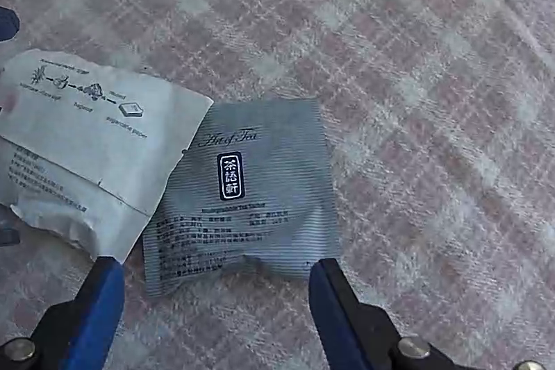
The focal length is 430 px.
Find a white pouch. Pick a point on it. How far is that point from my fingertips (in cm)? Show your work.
Where the fingertips would meet: at (219, 272), depth ≈ 12.9 cm
White pouch: at (80, 145), depth ≈ 15.4 cm
Ahead = object depth - fingertip depth = 15.4 - 12.9 = 2.5 cm
Right of the fingertips ≈ -5.1 cm
Down from the fingertips ≈ -4.0 cm
Total distance = √(ahead² + right² + down²) = √(2.5² + (-5.1)² + (-4.0)²) = 6.9 cm
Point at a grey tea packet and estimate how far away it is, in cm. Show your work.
Position in the image: (250, 189)
Edges: (160, 202), (331, 183)
Span in pixels = √((331 - 160)² + (202 - 183)²) = 172 px
Actual span ≈ 6.5 cm
Depth = focal length × actual span / span in pixels = 430 × 6.5 / 172 = 16.2 cm
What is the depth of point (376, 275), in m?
0.150
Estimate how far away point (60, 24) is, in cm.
19.1
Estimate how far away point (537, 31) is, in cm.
17.3
